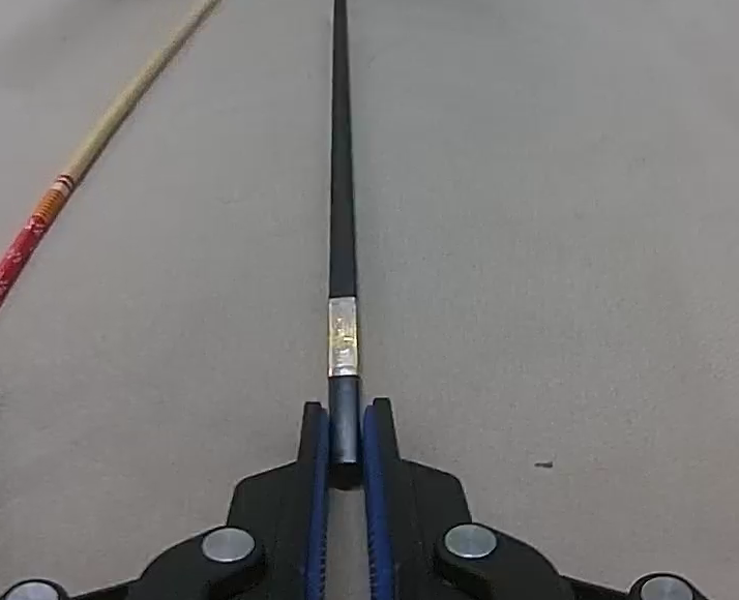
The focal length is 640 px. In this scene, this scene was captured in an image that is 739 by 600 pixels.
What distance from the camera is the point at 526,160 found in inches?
6.45

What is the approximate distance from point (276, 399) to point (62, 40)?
8.77 inches

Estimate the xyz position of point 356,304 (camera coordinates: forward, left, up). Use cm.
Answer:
(14.0, 0.3, -0.1)

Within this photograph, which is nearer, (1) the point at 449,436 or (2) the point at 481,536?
(2) the point at 481,536

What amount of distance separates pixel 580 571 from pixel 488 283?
66 millimetres

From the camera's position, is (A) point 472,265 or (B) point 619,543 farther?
(A) point 472,265

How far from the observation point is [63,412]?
13.2cm

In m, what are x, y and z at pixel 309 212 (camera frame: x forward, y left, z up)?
(0.161, 0.015, 0.022)

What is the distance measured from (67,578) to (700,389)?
0.133 meters

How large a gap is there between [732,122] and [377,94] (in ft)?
0.365

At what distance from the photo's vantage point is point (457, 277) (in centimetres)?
14.3

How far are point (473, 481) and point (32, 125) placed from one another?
20.1 centimetres

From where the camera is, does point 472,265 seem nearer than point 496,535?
No

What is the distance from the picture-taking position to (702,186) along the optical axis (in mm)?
150

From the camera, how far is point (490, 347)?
131mm

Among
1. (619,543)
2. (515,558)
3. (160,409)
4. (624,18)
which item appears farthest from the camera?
(624,18)

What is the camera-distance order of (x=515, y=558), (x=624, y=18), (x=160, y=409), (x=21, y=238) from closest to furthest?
1. (x=515, y=558)
2. (x=160, y=409)
3. (x=21, y=238)
4. (x=624, y=18)

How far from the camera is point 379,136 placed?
177 millimetres

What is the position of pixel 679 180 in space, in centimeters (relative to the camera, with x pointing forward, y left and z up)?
(15.3, -8.3, 3.1)

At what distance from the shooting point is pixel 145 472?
12.2 cm

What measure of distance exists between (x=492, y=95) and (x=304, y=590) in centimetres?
15.3

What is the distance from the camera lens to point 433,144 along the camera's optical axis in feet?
0.563

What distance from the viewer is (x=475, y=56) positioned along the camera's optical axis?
0.197 meters
